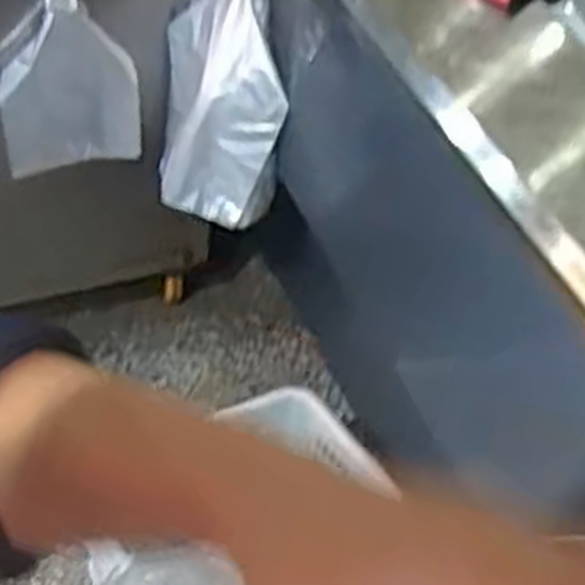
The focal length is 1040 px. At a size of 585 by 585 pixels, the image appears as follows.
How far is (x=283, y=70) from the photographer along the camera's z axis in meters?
1.447

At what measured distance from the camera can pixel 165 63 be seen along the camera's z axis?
5.177ft

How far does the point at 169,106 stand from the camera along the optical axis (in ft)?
5.196

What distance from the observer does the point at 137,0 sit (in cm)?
153.0

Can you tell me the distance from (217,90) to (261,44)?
86 millimetres

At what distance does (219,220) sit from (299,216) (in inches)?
5.01

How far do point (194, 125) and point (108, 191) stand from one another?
178mm

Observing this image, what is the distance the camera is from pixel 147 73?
1567 millimetres

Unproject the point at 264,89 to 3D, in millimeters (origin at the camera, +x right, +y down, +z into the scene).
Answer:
(-42, -274, 1484)

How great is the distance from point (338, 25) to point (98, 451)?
1.037 metres

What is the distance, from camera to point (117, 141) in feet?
5.176

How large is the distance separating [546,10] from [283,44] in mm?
347

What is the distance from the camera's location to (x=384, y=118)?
1381 millimetres

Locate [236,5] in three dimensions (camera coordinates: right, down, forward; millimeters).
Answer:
(-80, -385, 1482)

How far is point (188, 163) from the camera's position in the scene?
1.542 meters

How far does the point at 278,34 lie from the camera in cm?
145.4

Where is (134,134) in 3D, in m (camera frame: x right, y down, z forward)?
(-0.237, -0.230, 1.581)

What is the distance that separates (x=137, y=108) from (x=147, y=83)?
4.0 cm
